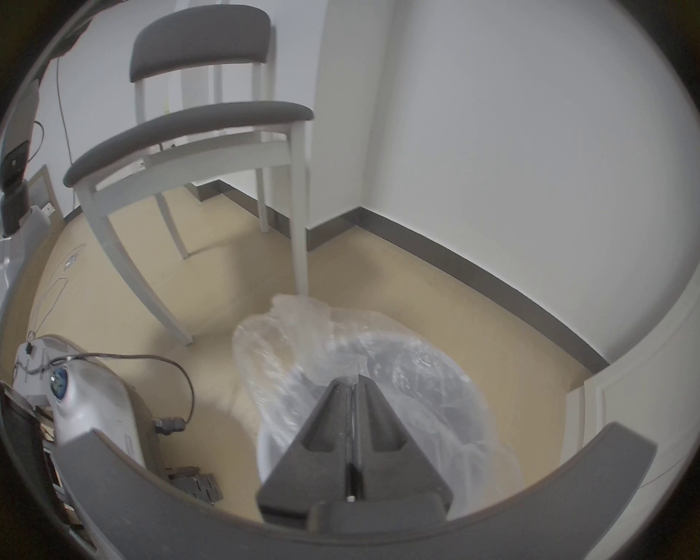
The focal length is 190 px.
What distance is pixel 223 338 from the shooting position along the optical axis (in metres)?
0.406

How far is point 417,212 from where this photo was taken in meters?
0.637

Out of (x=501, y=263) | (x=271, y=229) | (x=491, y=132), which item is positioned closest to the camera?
(x=491, y=132)

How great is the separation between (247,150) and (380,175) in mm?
539

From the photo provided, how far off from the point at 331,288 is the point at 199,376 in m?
0.416

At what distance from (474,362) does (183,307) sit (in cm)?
84.2

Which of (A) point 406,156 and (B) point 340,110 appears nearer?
(B) point 340,110

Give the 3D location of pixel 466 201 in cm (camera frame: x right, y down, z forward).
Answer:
(37.0, -24.9, 51.5)

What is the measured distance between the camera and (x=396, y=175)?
609 millimetres

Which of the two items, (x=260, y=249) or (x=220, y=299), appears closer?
(x=220, y=299)

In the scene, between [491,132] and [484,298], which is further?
[484,298]

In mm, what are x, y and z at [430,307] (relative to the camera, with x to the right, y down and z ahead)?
(253, 86, 559)

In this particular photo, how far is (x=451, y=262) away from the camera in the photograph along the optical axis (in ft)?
2.132

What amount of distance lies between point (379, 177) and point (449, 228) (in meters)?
0.314

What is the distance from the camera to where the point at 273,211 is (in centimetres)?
69.3

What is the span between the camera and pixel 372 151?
604 mm

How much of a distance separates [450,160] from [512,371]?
66.4cm

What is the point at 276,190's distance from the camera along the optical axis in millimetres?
611

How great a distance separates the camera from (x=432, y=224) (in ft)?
2.059

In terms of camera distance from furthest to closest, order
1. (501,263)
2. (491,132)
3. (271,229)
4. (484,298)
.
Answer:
1. (271,229)
2. (484,298)
3. (501,263)
4. (491,132)

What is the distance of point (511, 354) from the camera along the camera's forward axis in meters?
0.460

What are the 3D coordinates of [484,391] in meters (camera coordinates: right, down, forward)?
(0.350, 0.288, 0.381)

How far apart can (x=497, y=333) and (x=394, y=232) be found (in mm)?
526
